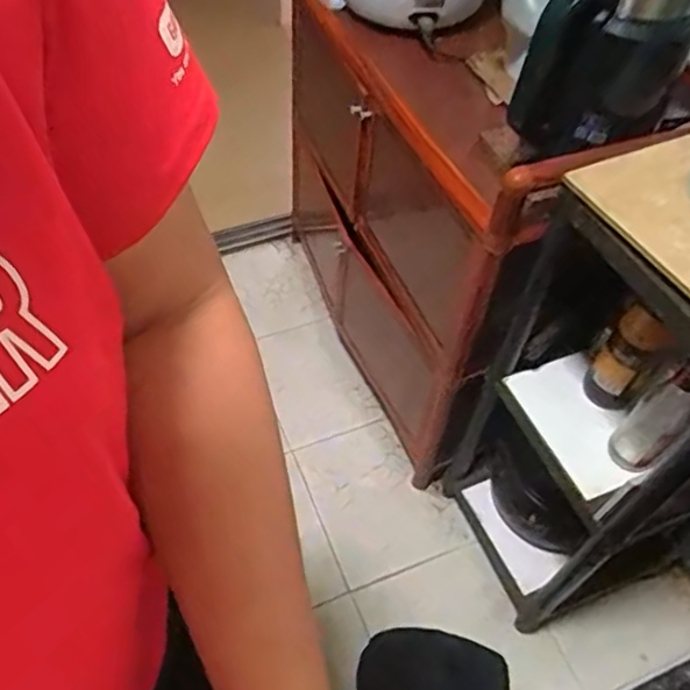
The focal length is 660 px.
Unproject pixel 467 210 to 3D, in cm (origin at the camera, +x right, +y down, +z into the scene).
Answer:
(15.7, -17.5, 85.7)

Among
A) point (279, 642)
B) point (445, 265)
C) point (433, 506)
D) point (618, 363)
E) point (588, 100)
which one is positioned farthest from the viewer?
point (433, 506)

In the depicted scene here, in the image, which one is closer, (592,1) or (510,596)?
(592,1)

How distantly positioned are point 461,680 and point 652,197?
0.84m

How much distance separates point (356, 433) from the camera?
138.3 centimetres

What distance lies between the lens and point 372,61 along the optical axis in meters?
1.05

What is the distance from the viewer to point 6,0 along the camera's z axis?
0.16 m

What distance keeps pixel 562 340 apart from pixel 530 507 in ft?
1.09

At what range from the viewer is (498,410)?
110.3cm

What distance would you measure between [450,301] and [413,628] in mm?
577

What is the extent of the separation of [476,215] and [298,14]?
0.70 meters

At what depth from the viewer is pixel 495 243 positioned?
82.0 centimetres

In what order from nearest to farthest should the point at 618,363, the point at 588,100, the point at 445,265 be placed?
the point at 588,100 → the point at 618,363 → the point at 445,265

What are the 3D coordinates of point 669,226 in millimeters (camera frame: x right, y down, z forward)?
(327, -121, 687)

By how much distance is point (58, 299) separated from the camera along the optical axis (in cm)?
18.4

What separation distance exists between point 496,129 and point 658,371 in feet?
1.25

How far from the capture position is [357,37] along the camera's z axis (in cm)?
111.0

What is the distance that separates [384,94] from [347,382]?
2.290 feet

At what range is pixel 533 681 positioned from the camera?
46.37 inches

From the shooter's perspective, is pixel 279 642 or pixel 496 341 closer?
pixel 279 642

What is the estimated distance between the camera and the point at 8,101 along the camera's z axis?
159 mm

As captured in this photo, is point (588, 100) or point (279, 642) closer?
point (279, 642)

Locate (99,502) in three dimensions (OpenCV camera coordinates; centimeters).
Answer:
(-8.7, 5.5, 23.5)
